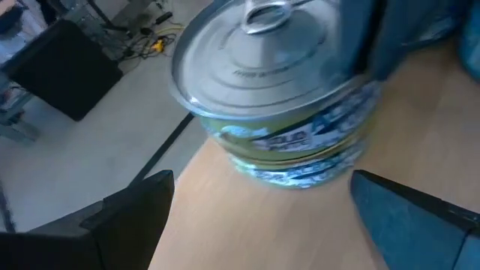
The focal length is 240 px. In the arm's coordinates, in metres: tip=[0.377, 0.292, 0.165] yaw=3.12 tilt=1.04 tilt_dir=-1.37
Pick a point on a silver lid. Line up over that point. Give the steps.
Silver lid: at (256, 68)
Where the gripper would land: (264, 179)
Gap right in the image: about 0.012 m (measured in the arm's xy plane; from this camera angle, the point appears left of the landing spot)
Gap up in the image: about 0.015 m
Image right, in the arm's axes = (cos(yaw), sin(yaw)) = (cos(3.12), sin(3.12)) = (-1.000, 0.022)
Image up, in the arm's axes = (-sin(yaw), cos(yaw)) = (-0.022, -1.000)
Move = gap right * image right + gap up * image up = 0.012 * (-1.000, 0.022) + 0.015 * (-0.022, -1.000) = (-0.012, -0.015) m
Target = tip + move = (0.377, 0.292) + (-0.012, -0.015) = (0.365, 0.277) m
Length of the move = sqrt((-0.012)^2 + (-0.015)^2) = 0.019 m
Lined up to begin with (within 0.02 m)? 0.019 < 0.02, so yes
